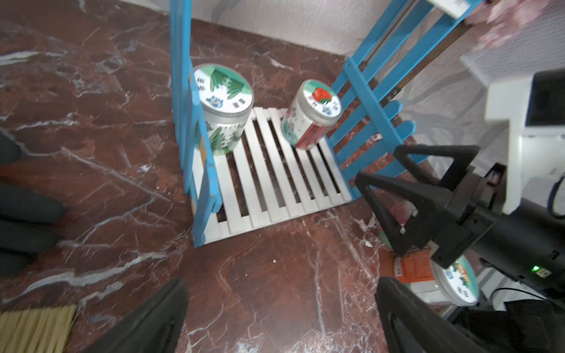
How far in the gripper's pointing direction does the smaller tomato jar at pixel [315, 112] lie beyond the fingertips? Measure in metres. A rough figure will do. 0.26 m
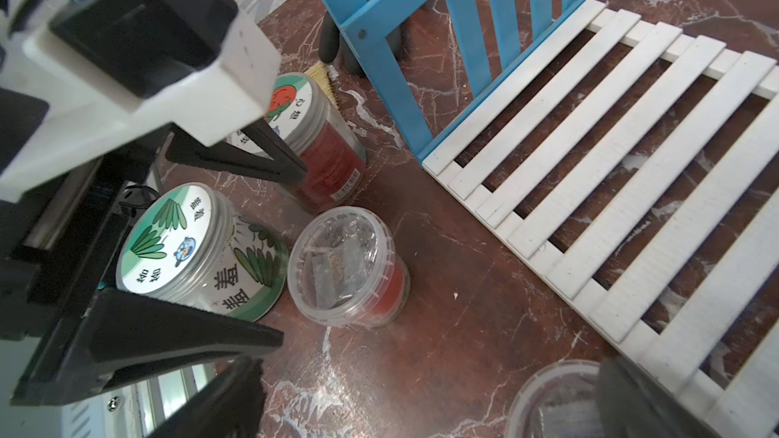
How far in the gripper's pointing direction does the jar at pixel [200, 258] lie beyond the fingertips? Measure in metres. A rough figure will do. 0.12 m
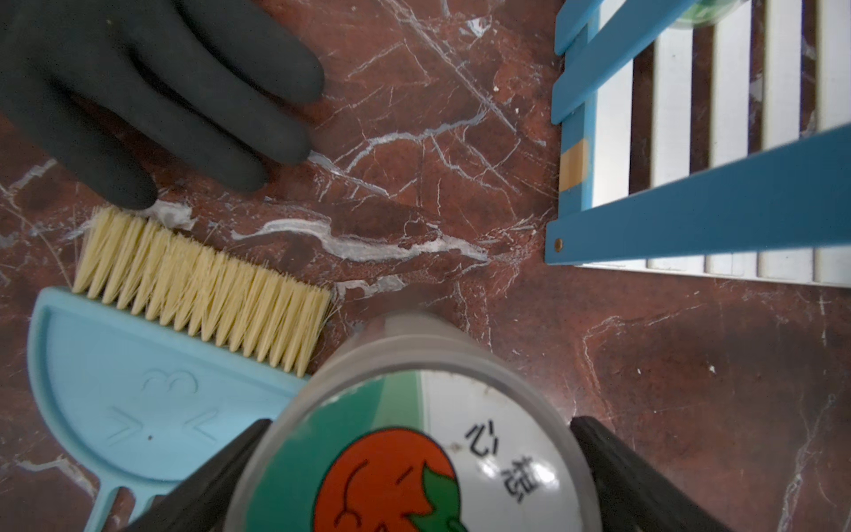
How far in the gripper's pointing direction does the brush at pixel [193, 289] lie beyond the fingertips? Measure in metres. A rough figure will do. 0.05 m
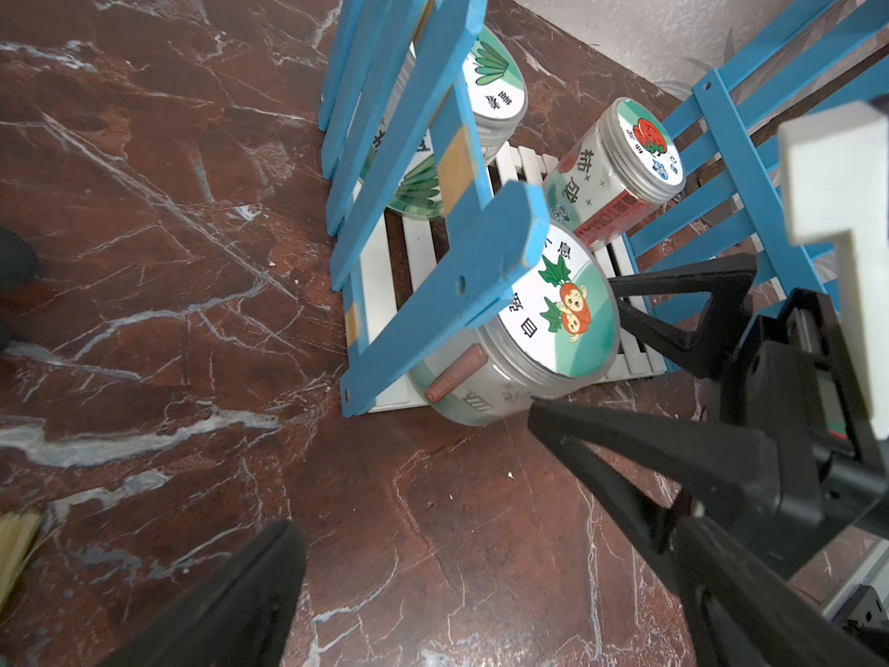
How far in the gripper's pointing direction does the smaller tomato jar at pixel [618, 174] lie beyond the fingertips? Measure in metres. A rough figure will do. 0.24 m
